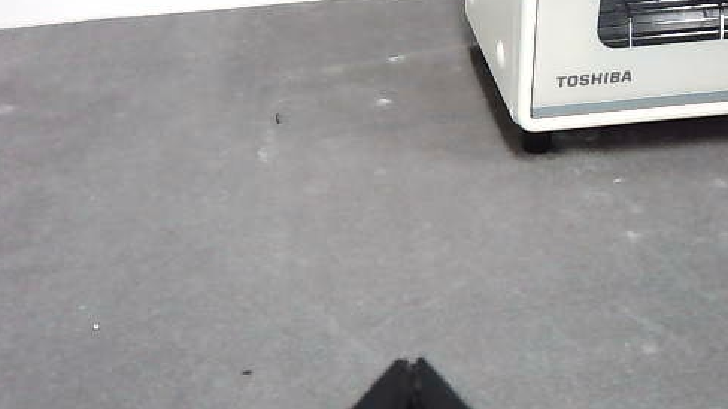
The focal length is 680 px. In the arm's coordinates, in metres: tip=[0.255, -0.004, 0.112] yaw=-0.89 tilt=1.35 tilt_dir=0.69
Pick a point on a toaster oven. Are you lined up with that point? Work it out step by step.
Toaster oven: at (625, 3)
Spot straight below the gripper: below the image
Offset right in the image ≈ 0.113 m
Offset up in the image ≈ 0.268 m
Image right, in the arm's axes = (cos(yaw), sin(yaw)) = (cos(-0.89), sin(-0.89)) = (0.629, -0.777)
Image up, in the arm's axes = (-sin(yaw), cos(yaw)) = (0.777, 0.629)
Move = offset right * image right + offset up * image up = 0.113 * (0.629, -0.777) + 0.268 * (0.777, 0.629) = (0.279, 0.081) m
New position = tip + move = (0.255, -0.004) + (0.279, 0.081) = (0.534, 0.077) m
Length of the move = sqrt(0.279^2 + 0.081^2) = 0.291 m
Lined up (within 0.02 m)? 0.291 >= 0.02, so no
